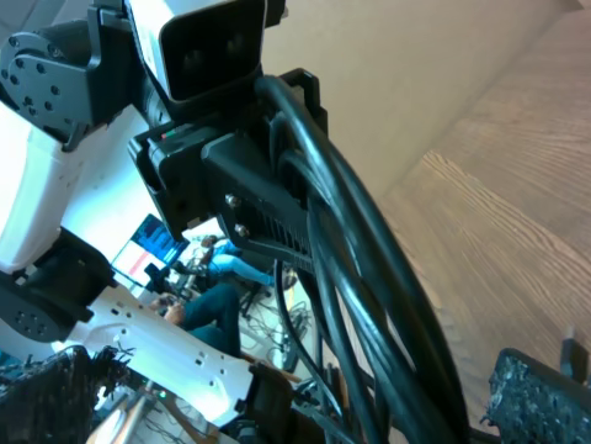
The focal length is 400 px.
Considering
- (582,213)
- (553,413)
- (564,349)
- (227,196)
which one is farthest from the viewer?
(582,213)

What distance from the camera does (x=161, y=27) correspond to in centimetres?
12.9

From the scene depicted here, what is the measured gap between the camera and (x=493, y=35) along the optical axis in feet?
2.75

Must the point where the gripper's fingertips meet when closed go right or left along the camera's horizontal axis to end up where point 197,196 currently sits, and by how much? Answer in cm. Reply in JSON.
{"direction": "left", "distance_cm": 4.9}

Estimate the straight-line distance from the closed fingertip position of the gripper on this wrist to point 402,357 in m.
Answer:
0.03

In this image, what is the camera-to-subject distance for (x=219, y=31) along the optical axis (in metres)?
0.14

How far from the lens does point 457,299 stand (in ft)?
1.74

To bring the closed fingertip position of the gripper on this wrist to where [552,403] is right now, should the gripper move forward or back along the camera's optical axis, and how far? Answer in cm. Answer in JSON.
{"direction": "back", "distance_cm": 2.2}

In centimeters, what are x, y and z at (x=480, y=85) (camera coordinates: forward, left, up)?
(87.3, -41.1, 30.1)

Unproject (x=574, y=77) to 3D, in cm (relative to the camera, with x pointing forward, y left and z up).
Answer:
(63.5, -45.3, 23.5)

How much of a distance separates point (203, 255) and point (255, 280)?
53.5cm

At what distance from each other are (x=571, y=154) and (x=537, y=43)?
42.2 cm

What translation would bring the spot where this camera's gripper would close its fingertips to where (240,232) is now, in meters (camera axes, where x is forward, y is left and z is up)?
(0.103, 0.028, 0.029)

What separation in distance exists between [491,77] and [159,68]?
90.5 cm

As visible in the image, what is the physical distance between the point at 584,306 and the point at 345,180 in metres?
0.40

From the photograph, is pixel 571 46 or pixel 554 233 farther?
pixel 571 46

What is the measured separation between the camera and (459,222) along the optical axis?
2.086 feet

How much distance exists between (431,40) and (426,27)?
0.03 meters

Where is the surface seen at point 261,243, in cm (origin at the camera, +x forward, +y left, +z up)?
(19.5, 1.6, -1.0)

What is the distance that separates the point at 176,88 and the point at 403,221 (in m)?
0.69

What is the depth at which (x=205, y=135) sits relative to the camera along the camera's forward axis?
0.588 feet

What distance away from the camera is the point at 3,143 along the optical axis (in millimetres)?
294

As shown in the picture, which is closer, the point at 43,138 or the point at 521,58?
the point at 43,138

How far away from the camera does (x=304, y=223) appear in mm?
160

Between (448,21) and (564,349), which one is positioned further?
(448,21)

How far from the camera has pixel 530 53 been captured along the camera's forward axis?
2.660ft

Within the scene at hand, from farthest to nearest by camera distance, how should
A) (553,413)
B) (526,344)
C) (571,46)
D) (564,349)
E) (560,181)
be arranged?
(571,46) > (560,181) > (526,344) > (564,349) > (553,413)
